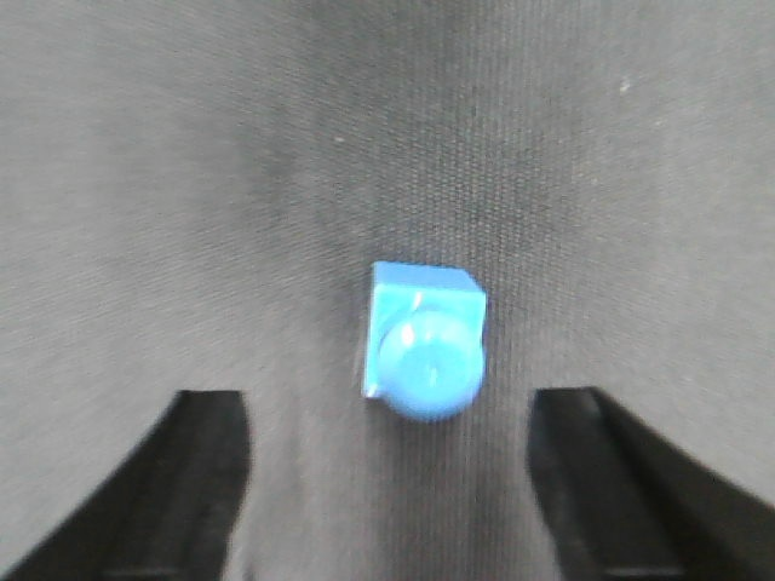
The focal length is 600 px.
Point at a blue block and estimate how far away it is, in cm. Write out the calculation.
Position in the image: (426, 321)
Endpoints: (368, 338), (481, 348)
Size in pixels = sqrt((481 - 368)^2 + (348 - 338)^2) = 113 px
Actual size ≈ 3.0 cm
Depth = focal length * actual size / size in pixels = 600 * 3.0 / 113 = 15.9 cm
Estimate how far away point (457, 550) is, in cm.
20.7
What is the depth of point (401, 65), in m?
0.18
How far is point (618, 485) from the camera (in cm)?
8.1
